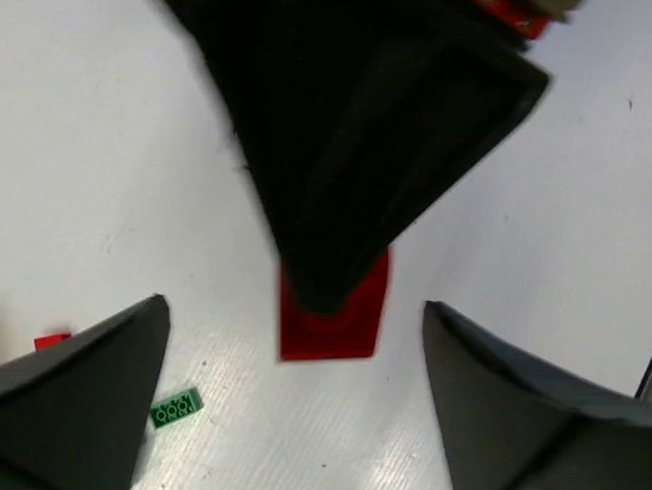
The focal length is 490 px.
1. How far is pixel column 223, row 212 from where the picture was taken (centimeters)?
36.6
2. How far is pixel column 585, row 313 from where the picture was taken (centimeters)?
35.8
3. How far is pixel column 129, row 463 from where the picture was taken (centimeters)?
12.0
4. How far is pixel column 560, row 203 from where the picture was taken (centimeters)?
37.1
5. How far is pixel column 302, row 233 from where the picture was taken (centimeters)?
11.4
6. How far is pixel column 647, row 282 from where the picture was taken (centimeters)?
36.2
